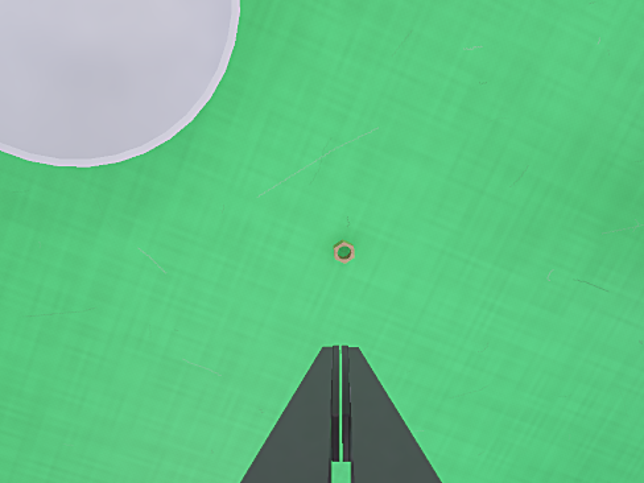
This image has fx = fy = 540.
whats closer to the camera the bowl @ (66, 20) or the surface at (566, 287)
[A] the bowl @ (66, 20)
[B] the surface at (566, 287)
A

How far is the nut @ (343, 257) located from the bowl @ (66, 20)?
[A] 0.163 metres
[B] 0.084 metres
[C] 0.317 metres
A

What's the range from the camera to the surface at (338, 264)?
[A] 0.418 metres
[B] 0.648 metres
[C] 0.270 metres
[D] 1.004 metres
C

What is the distance between the camera and the surface at (329, 300)?
[A] 0.274 metres
[B] 0.416 metres
A

For the log: distance between the surface at (296, 284) and the surface at (329, 300)?
0.019 metres

How far apart, point to point, are the surface at (566, 287) and the surface at (45, 346)?
[A] 0.267 metres
[B] 0.134 metres
A

